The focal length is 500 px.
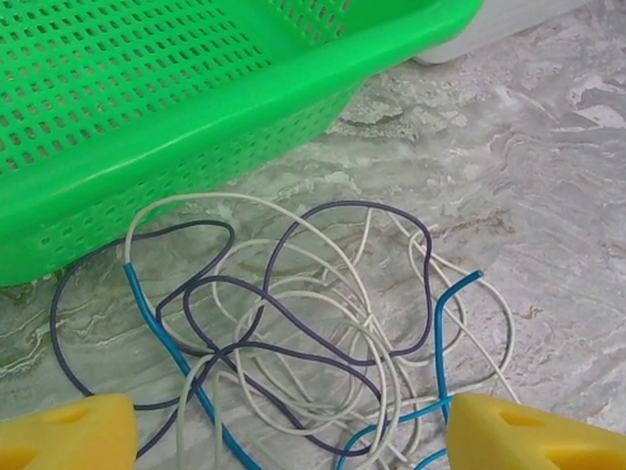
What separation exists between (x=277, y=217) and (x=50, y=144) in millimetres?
104

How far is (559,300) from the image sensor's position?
9.55 inches

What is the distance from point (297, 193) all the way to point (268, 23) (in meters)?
0.11

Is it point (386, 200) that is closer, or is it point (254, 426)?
point (254, 426)

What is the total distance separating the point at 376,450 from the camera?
17.3 centimetres

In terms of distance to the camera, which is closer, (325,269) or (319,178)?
(325,269)

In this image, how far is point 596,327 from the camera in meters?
0.24

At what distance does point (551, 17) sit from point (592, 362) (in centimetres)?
24.7

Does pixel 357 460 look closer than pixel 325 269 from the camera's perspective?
Yes

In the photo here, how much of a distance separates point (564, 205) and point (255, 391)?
19.7 centimetres

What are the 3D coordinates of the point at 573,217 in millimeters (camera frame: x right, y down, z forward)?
(139, -9, 273)

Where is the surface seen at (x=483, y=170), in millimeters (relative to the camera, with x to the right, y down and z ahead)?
(91, -35, 274)

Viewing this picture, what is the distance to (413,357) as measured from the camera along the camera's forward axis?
208 mm

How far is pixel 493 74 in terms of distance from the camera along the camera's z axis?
321 mm

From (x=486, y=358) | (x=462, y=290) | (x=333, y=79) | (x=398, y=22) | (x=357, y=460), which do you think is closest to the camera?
(x=333, y=79)

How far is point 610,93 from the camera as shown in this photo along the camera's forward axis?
1.121ft

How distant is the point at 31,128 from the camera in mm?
211

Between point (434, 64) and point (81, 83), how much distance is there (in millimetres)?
204

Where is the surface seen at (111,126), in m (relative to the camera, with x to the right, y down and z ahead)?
(-0.092, -0.049, 0.221)

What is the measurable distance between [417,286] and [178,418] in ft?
0.38

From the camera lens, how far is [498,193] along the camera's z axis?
0.27 metres

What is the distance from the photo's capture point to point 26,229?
0.10 meters

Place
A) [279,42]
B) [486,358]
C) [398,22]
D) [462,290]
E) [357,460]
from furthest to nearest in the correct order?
[279,42] > [462,290] > [486,358] > [357,460] > [398,22]
